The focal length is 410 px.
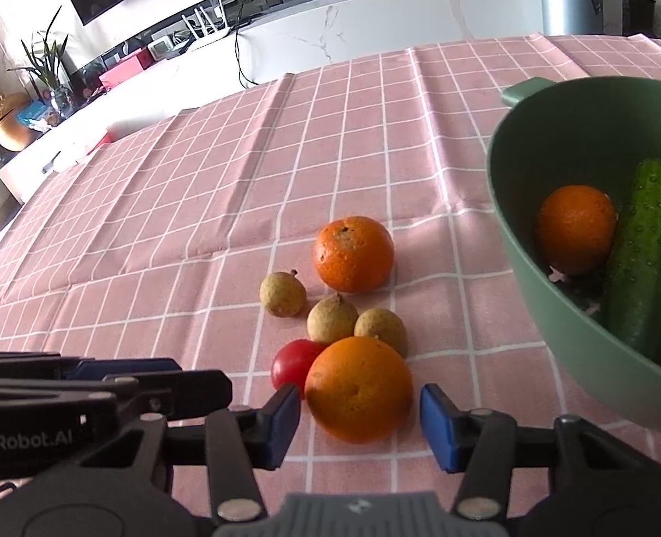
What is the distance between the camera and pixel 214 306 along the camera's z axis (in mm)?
257

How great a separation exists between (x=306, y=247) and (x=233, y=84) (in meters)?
1.633

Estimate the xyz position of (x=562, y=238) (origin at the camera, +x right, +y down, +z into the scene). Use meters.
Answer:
(0.106, -0.016, 0.166)

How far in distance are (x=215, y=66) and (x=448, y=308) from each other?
1.730 meters

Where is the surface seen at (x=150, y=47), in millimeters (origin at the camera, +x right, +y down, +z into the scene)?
(-916, -1119, 1687)

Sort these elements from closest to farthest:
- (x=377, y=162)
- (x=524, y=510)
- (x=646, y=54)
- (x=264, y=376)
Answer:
(x=524, y=510) → (x=264, y=376) → (x=377, y=162) → (x=646, y=54)

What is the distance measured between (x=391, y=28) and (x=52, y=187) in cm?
137.3

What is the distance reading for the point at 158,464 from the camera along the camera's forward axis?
6.9 centimetres

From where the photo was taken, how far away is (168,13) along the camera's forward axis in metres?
1.578

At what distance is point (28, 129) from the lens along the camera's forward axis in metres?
1.766

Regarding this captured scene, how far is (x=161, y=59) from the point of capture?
1684 mm

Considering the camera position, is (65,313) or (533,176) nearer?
(533,176)

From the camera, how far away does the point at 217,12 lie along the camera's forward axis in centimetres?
155.0

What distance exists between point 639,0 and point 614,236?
197.7 centimetres

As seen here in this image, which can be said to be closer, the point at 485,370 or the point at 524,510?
the point at 524,510

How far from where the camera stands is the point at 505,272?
0.207 m

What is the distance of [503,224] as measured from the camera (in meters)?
0.121

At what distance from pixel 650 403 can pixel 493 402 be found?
82 millimetres

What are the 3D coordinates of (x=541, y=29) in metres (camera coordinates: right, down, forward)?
(0.852, -1.024, 1.325)

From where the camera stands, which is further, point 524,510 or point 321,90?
point 321,90

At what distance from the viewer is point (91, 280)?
33.5cm

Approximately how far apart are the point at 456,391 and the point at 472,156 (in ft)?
0.599

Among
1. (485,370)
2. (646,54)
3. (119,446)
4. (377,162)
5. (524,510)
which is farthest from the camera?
(646,54)
